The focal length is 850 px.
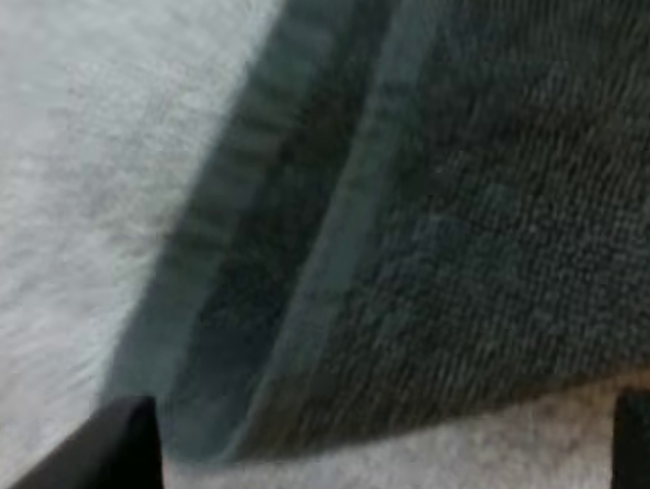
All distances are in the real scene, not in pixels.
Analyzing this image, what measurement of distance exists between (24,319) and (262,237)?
6.0 centimetres

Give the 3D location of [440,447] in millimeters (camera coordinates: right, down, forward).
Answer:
(26, 45, 189)

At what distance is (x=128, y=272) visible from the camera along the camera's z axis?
195 millimetres

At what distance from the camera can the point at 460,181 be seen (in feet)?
0.594

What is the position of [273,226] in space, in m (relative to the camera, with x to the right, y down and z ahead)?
(-0.012, -0.004, 0.190)

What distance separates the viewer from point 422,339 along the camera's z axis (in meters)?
0.185

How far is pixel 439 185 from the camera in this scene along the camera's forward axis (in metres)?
0.182

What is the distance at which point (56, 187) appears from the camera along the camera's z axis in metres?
0.195

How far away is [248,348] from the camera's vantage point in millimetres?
190

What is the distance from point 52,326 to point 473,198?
0.332 ft

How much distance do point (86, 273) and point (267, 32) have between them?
69 mm

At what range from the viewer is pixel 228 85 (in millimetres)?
186

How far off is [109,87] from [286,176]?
4.4 cm

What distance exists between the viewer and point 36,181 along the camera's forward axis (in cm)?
19.6

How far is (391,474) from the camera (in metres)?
0.192

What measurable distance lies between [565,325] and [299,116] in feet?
0.242

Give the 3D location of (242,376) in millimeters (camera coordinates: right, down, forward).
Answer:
(-18, 29, 187)

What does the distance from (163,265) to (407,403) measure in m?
0.063
